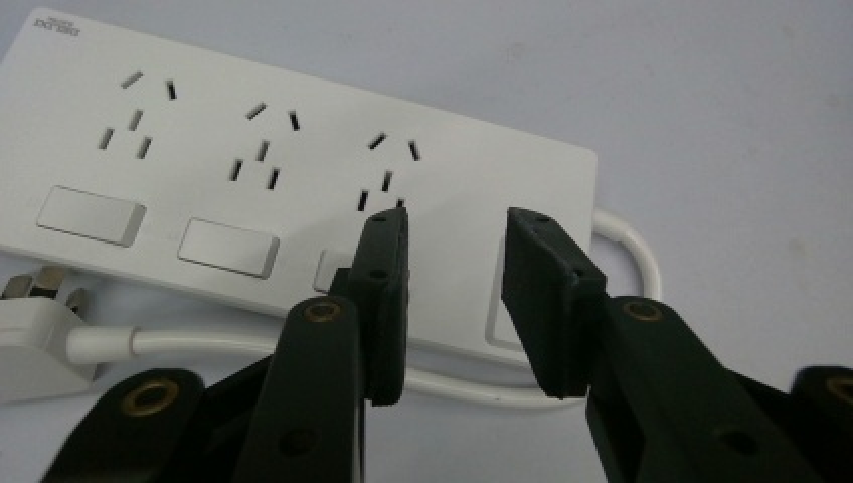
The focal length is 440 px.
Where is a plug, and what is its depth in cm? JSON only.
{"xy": [31, 329], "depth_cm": 11.9}
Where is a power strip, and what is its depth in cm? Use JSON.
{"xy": [200, 149], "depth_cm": 14.8}
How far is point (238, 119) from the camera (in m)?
0.153
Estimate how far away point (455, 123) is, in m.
0.162
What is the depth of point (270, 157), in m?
0.150
